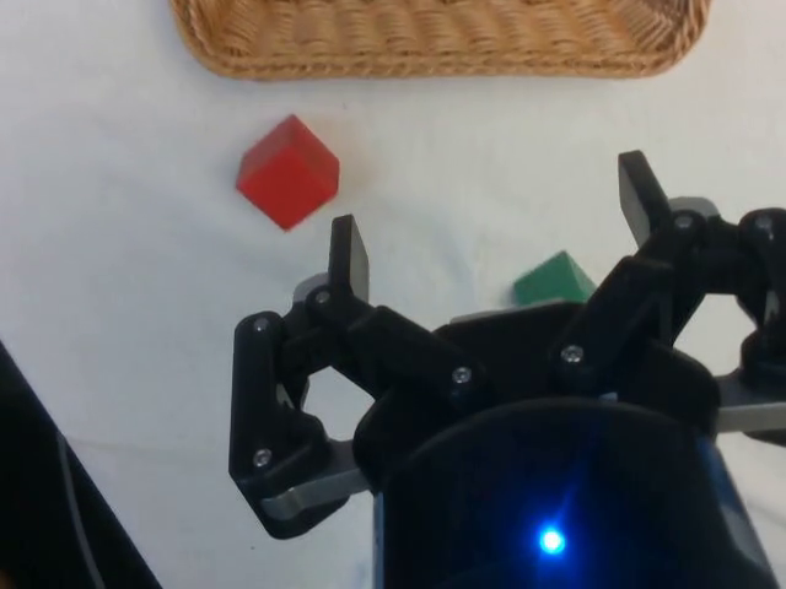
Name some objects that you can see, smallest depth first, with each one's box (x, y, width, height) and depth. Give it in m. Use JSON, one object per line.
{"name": "brown wicker basket", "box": [171, 0, 540, 80], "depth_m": 0.437}
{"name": "red cube", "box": [236, 115, 103, 114], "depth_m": 0.488}
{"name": "green block", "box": [513, 252, 83, 54], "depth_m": 0.571}

